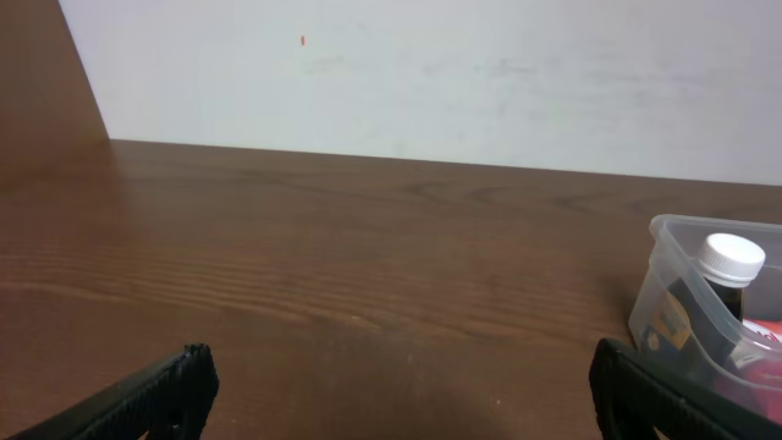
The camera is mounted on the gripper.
How much left-right adjustment before the fingers are lined up with the container at pixel (x=688, y=331)? Measure in mm.

Laterally, the container at pixel (x=688, y=331) lies away from the gripper tips by 186mm right.

Looking at the image, is the white cap at pixel (x=731, y=257) situated on the gripper's left or right?

The white cap at pixel (x=731, y=257) lies to the gripper's right.

